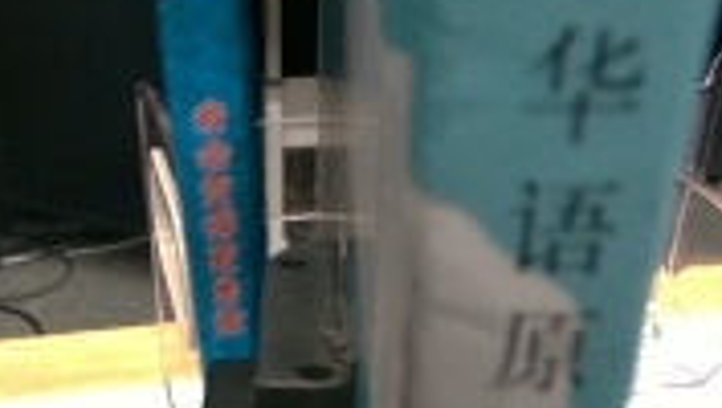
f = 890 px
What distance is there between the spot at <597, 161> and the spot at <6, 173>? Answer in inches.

69 inches

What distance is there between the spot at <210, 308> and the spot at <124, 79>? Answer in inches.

60 inches

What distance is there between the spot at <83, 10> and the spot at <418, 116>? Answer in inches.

65 inches

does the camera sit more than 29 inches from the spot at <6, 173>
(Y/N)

Y

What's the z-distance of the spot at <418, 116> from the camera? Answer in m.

0.05 meters

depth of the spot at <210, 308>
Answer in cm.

9 centimeters

